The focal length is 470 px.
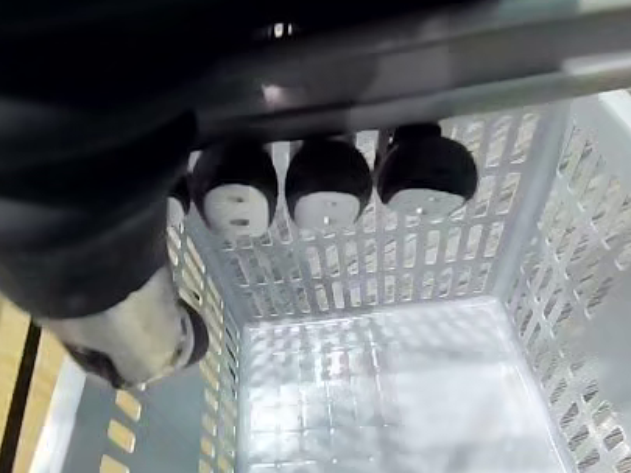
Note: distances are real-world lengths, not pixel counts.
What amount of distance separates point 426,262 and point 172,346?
0.292 m

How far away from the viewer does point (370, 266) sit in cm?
36.5

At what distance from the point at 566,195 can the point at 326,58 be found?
24.1cm

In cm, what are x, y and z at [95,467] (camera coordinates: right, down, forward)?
(-8.8, 9.3, 17.6)

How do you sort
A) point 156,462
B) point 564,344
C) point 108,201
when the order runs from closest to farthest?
1. point 108,201
2. point 156,462
3. point 564,344

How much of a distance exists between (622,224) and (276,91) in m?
0.210

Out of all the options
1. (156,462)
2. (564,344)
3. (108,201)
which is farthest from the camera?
(564,344)

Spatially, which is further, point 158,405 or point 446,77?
point 158,405

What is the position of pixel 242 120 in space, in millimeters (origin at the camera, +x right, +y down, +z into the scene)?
(-13, -20, 80)

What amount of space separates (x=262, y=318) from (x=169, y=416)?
6.16 inches

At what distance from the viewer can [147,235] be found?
0.222 feet

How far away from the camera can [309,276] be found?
14.47 inches

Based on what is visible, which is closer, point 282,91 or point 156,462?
point 282,91

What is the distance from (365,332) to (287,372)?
0.071m

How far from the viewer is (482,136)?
0.283 meters

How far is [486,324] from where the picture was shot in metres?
0.378

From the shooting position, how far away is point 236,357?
377mm

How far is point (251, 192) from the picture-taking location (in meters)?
0.089

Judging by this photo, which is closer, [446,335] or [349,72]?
[349,72]

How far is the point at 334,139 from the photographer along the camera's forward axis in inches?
3.45

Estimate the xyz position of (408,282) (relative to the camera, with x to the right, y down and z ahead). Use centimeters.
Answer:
(7.0, 3.6, 38.0)

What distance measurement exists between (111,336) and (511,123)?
254 mm

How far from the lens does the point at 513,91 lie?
0.267 ft
